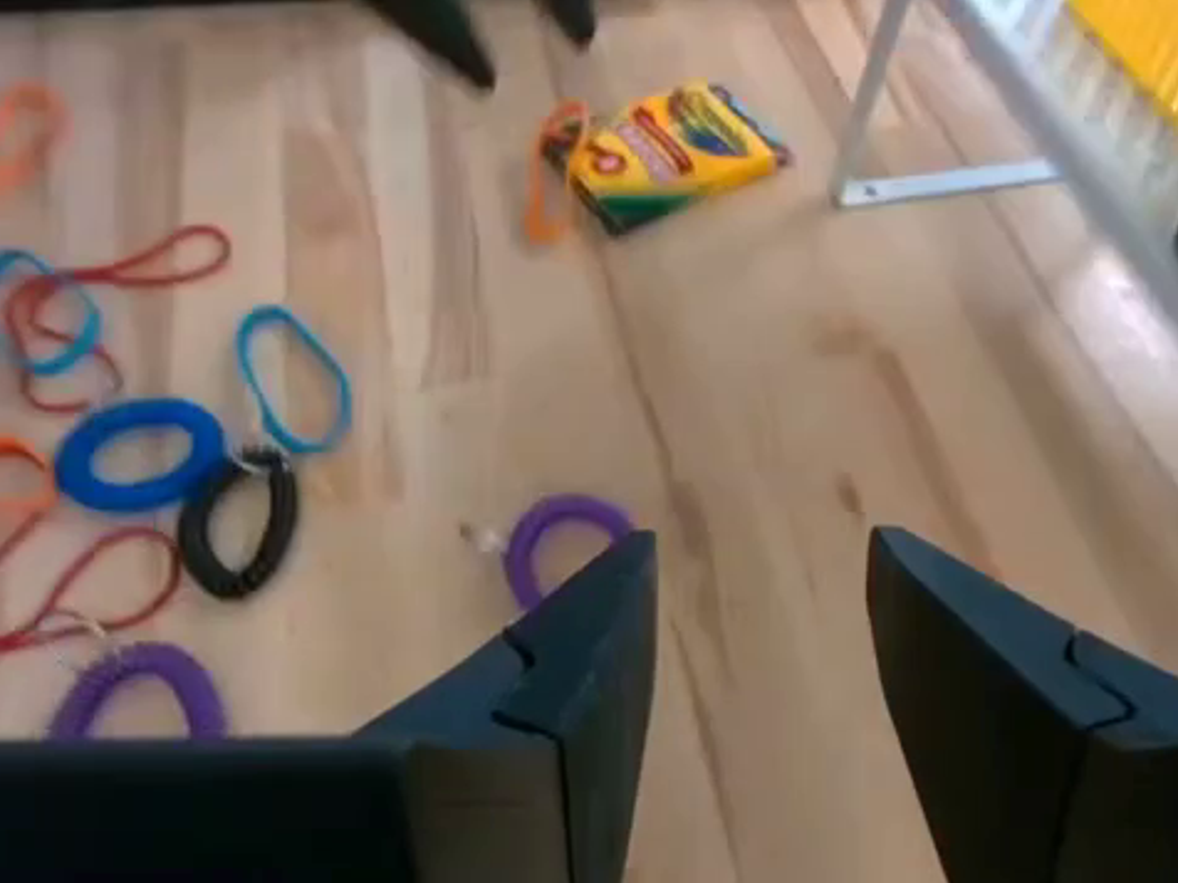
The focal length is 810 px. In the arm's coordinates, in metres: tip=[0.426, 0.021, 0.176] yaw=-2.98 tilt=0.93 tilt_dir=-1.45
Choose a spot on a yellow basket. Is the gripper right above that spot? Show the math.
Yellow basket: at (1171, 35)
Going straight down, the gripper lands at: (704, 799)
Offset right in the image: about 0.137 m
Offset up in the image: about 0.194 m
Image right, in the arm's axes = (cos(yaw), sin(yaw)) = (cos(-2.98), sin(-2.98)) = (-0.987, -0.161)
Image up, in the arm's axes = (-sin(yaw), cos(yaw)) = (0.161, -0.987)
Move = offset right * image right + offset up * image up = 0.137 * (-0.987, -0.161) + 0.194 * (0.161, -0.987) = (-0.104, -0.214) m
New position = tip + move = (0.426, 0.021) + (-0.104, -0.214) = (0.322, -0.193) m
Length of the move = sqrt((-0.104)^2 + (-0.214)^2) = 0.238 m
Lined up (within 0.02 m)? 0.238 >= 0.02, so no
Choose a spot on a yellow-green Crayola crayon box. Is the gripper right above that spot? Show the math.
Yellow-green Crayola crayon box: at (684, 147)
Going straight down, the gripper lands at: (704, 799)
Offset right in the image: about -0.012 m
Offset up in the image: about 0.301 m
Image right, in the arm's axes = (cos(yaw), sin(yaw)) = (cos(-2.98), sin(-2.98)) = (-0.987, -0.161)
Image up, in the arm's axes = (-sin(yaw), cos(yaw)) = (0.161, -0.987)
Move = offset right * image right + offset up * image up = -0.012 * (-0.987, -0.161) + 0.301 * (0.161, -0.987) = (0.060, -0.295) m
New position = tip + move = (0.426, 0.021) + (0.060, -0.295) = (0.486, -0.274) m
Length of the move = sqrt(0.060^2 + (-0.295)^2) = 0.301 m
Lined up (within 0.02 m)? 0.301 >= 0.02, so no
